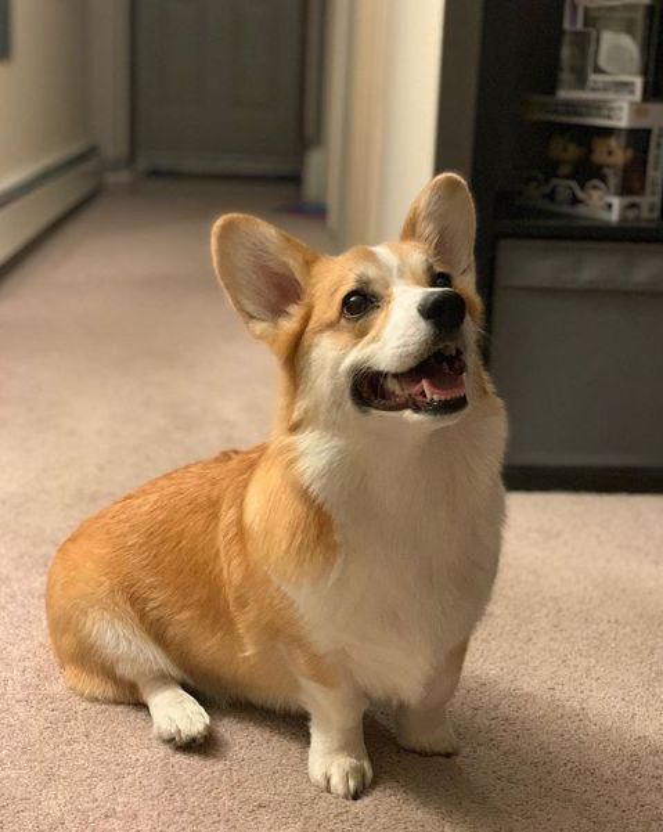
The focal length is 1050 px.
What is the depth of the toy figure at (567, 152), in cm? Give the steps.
Opposite edges: (565, 134), (565, 177)
Physical span ~ 8.5 cm
Span in pixels = 177 - 134 = 43 px
Depth = focal length * physical span / span in pixels = 1050 * 8.5 / 43 = 207.6 cm
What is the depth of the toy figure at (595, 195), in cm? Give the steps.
Opposite edges: (595, 179), (595, 208)
Physical span ~ 5.4 cm
Span in pixels = 208 - 179 = 29 px
Depth = focal length * physical span / span in pixels = 1050 * 5.4 / 29 = 195.5 cm
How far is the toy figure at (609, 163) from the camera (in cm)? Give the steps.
Opposite edges: (614, 133), (614, 194)
Physical span ~ 11.2 cm
Span in pixels = 194 - 133 = 61 px
Depth = focal length * physical span / span in pixels = 1050 * 11.2 / 61 = 192.8 cm
